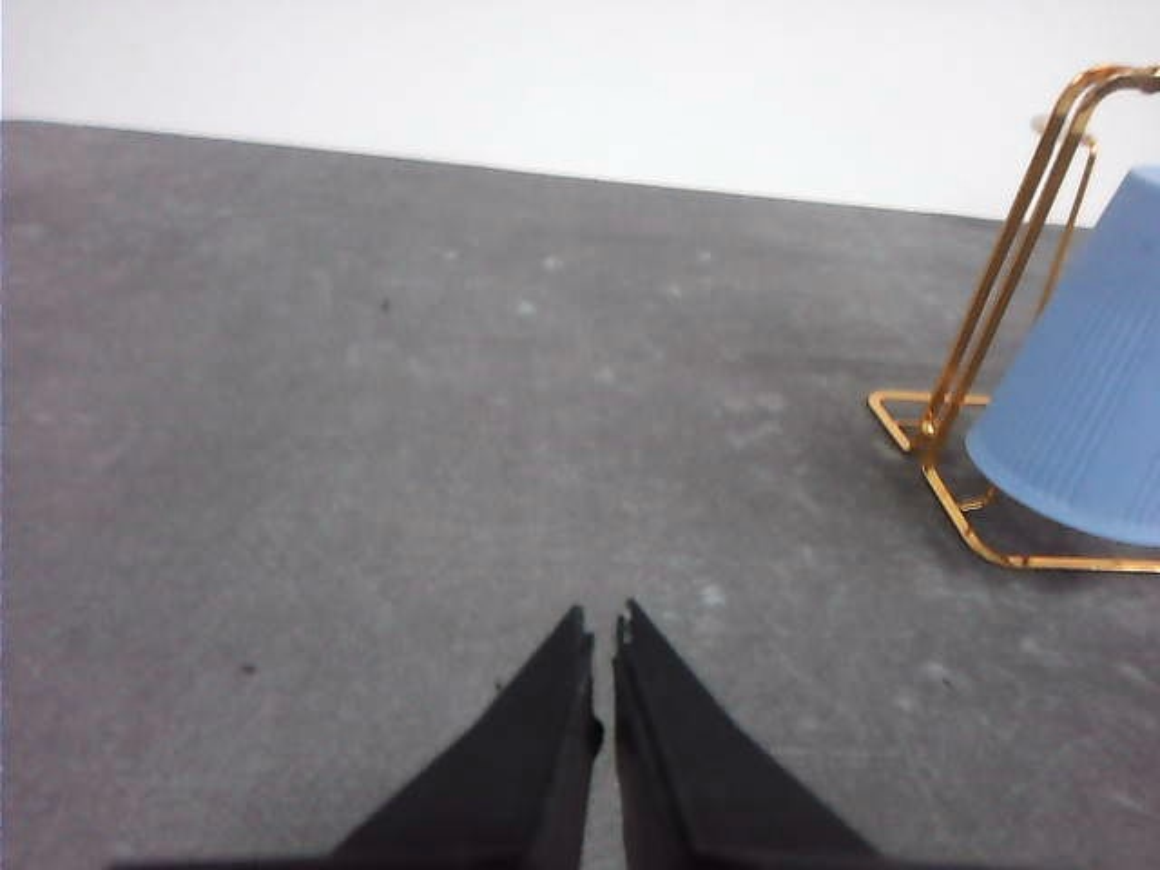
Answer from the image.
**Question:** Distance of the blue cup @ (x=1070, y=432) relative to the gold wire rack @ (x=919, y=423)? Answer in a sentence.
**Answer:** The direct distance between the gold wire rack @ (x=919, y=423) and the blue cup @ (x=1070, y=432) works out to 4.0 inches.

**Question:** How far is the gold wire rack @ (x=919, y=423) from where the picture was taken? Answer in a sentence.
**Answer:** The distance from the camera to the gold wire rack @ (x=919, y=423) is 15.0 inches.

